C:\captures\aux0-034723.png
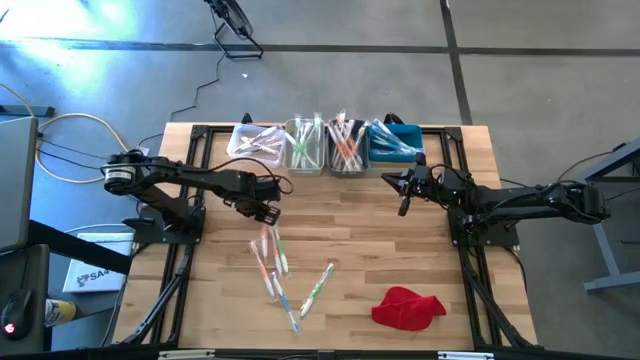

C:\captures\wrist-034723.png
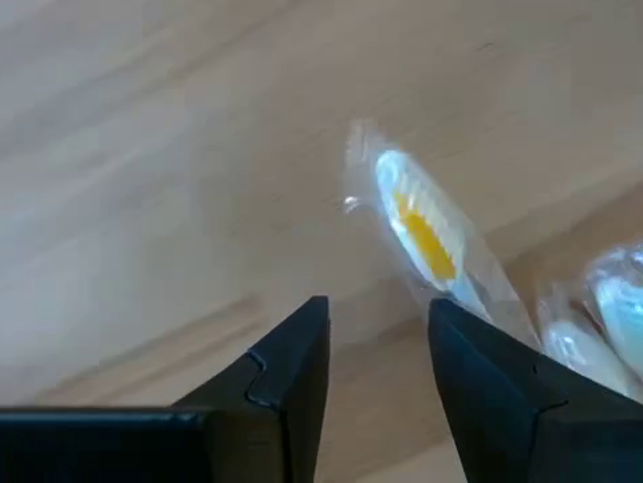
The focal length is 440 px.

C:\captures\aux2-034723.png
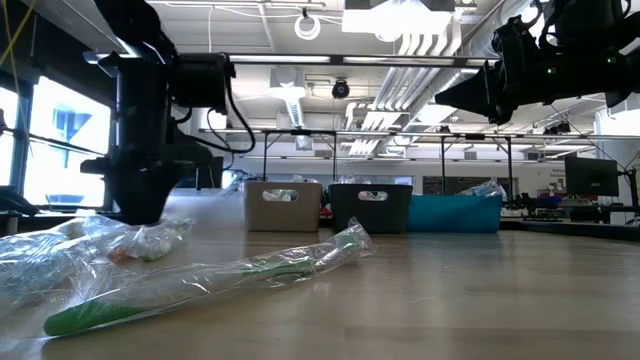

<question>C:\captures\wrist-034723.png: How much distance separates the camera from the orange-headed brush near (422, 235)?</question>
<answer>105 mm.</answer>
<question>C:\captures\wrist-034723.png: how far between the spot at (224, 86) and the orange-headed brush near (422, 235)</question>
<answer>I'd say 57 mm.</answer>
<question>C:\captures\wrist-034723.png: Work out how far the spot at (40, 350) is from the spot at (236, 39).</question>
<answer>Around 91 mm, point to point.</answer>
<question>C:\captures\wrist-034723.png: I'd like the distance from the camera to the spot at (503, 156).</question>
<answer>102 mm or so.</answer>
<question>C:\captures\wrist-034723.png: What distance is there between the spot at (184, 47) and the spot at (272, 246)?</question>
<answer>roughly 48 mm</answer>
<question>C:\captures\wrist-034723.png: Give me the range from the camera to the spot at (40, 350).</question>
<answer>Depth: 113 mm.</answer>
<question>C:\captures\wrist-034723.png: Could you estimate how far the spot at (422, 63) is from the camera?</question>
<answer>About 95 mm from the camera.</answer>
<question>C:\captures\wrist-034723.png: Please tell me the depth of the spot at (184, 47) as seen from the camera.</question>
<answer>It's 93 mm away.</answer>
